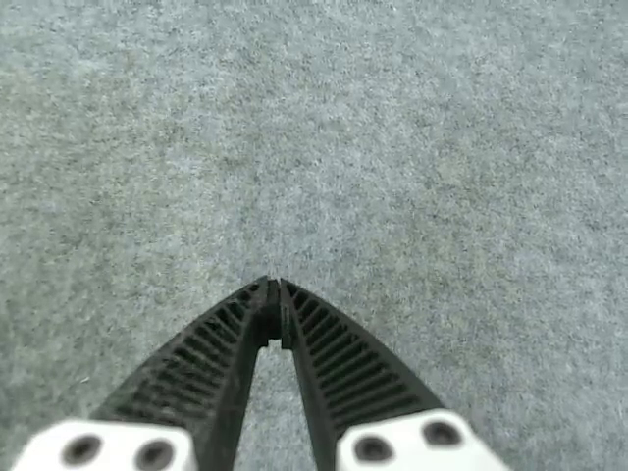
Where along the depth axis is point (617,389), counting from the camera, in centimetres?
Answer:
21.0 cm
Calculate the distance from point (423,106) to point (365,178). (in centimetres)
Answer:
5.6 cm
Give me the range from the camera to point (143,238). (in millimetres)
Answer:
198 mm
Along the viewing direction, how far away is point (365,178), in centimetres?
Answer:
22.4 cm
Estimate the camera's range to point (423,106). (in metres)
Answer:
0.242 m
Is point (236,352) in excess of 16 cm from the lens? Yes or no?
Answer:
No
